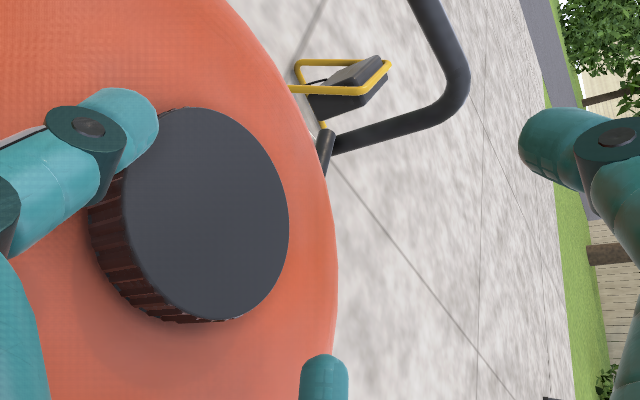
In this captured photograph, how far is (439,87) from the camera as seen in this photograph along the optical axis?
2.31m

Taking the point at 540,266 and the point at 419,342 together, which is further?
the point at 540,266

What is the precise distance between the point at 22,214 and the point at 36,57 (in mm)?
104

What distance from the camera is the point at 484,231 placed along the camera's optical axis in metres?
2.50

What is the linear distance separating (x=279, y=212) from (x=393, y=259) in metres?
1.34

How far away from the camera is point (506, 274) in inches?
107.70

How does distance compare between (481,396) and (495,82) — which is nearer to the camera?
(481,396)

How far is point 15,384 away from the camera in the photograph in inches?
2.11

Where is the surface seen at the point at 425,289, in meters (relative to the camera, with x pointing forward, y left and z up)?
(1.675, -0.398, -0.338)

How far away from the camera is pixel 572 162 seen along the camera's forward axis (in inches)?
4.02

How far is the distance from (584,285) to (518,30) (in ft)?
12.06

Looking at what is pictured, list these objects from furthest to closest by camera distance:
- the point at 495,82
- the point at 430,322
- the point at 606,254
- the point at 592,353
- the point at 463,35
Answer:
the point at 606,254
the point at 592,353
the point at 495,82
the point at 463,35
the point at 430,322

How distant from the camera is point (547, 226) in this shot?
176.24 inches

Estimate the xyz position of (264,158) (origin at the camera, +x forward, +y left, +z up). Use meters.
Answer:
(0.203, 0.025, 0.019)

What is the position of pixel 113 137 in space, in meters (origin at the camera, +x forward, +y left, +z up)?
(0.101, 0.047, 0.014)

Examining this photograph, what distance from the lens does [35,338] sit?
62 millimetres

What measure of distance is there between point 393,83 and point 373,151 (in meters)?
0.42

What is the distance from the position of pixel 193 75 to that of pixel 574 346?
5268mm

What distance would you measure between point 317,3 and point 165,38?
4.310 feet

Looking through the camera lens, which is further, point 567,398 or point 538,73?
point 538,73

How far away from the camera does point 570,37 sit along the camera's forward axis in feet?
53.61

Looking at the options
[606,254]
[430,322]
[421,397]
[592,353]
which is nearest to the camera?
[421,397]

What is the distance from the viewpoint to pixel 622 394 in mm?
57
